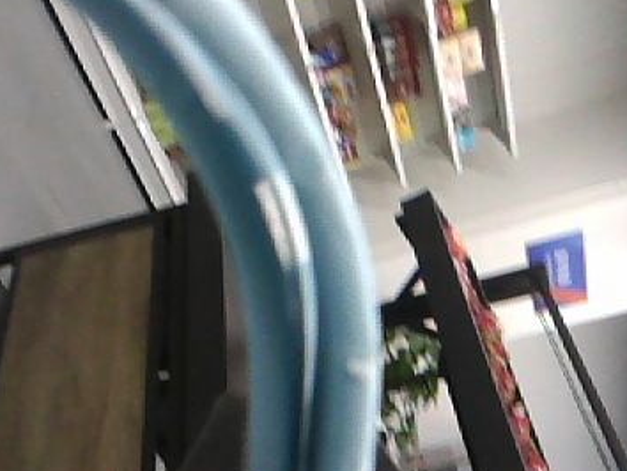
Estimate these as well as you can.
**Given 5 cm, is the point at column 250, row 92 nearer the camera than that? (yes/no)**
no

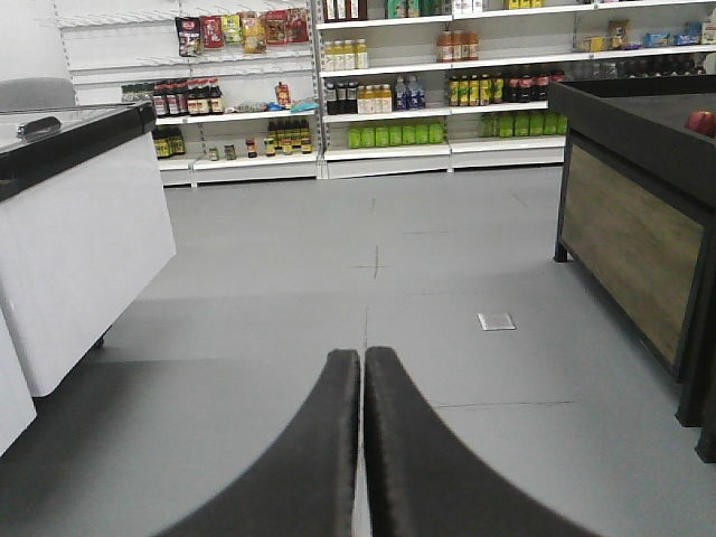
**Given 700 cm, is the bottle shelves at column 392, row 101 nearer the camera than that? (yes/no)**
yes

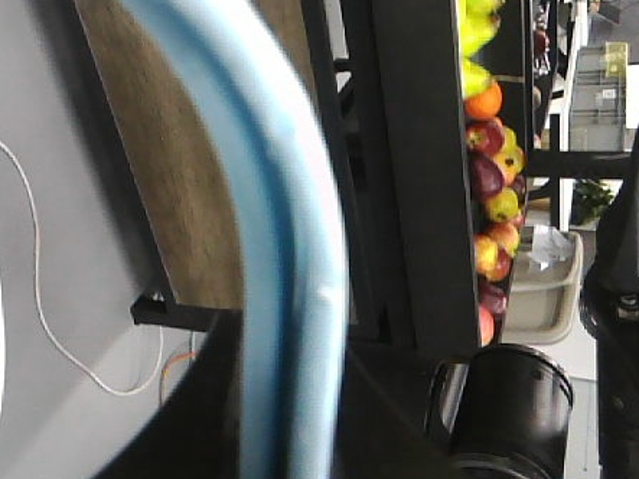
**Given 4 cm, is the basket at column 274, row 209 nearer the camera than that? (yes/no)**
no

